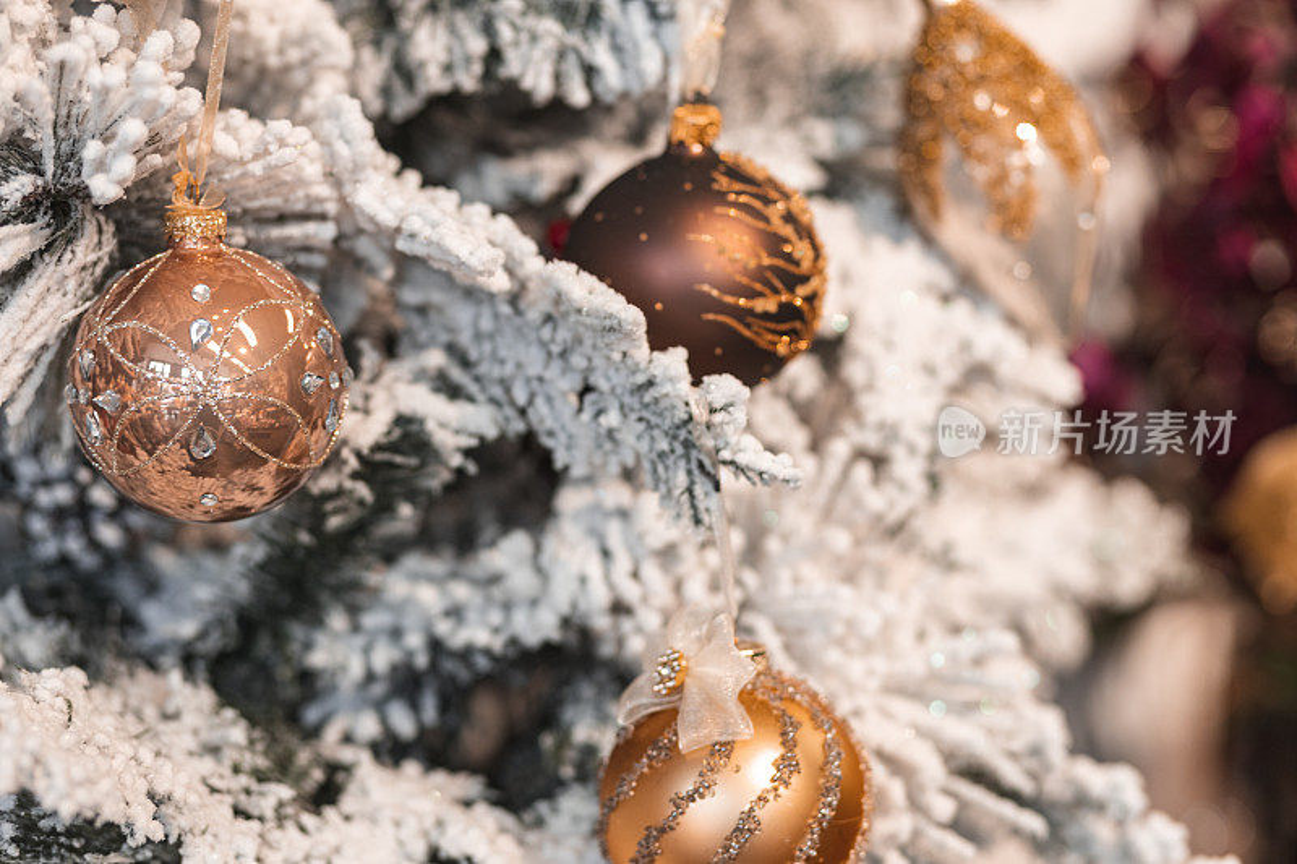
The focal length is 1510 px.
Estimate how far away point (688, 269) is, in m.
0.471
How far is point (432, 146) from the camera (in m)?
0.570
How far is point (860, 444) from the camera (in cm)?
58.8
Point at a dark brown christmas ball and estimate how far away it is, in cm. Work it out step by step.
Position in the image: (709, 252)
Endpoints: (631, 171), (796, 352)
Size in pixels = √((796 - 631)² + (352 - 171)²) = 245 px
Real size ≈ 7.8 cm
Depth = focal length × real size / size in pixels = 1510 × 7.8 / 245 = 48.1 cm
